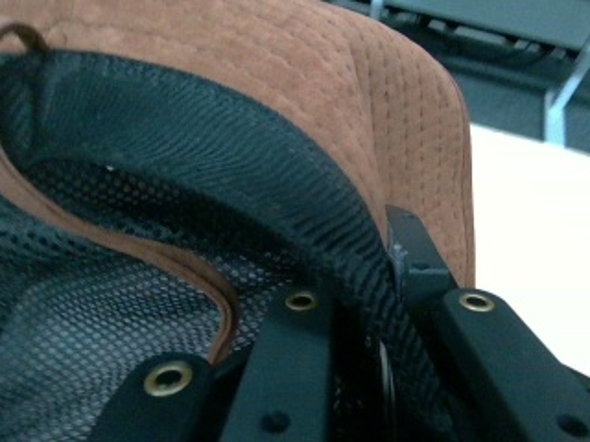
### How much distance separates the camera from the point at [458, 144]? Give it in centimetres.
16.2 centimetres

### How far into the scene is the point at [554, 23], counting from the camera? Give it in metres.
1.276 metres

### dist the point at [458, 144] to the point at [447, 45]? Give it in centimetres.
189.3 centimetres

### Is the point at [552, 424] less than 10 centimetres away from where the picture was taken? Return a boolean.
true

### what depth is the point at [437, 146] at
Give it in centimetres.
16.0 centimetres

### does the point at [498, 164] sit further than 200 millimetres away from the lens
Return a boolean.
true

